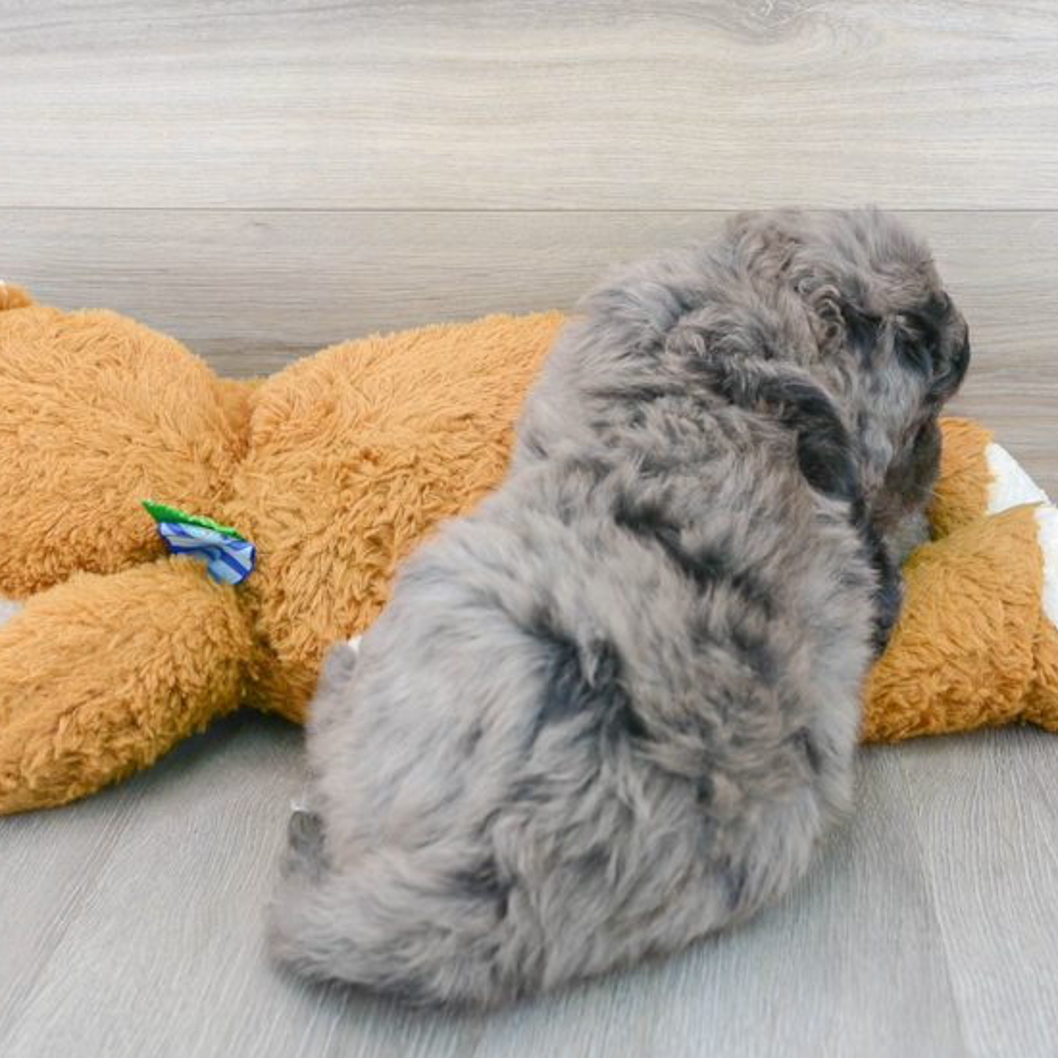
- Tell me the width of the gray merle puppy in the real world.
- 13.8 cm
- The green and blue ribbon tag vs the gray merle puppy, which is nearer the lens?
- the gray merle puppy
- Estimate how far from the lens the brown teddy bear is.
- 55.4 cm
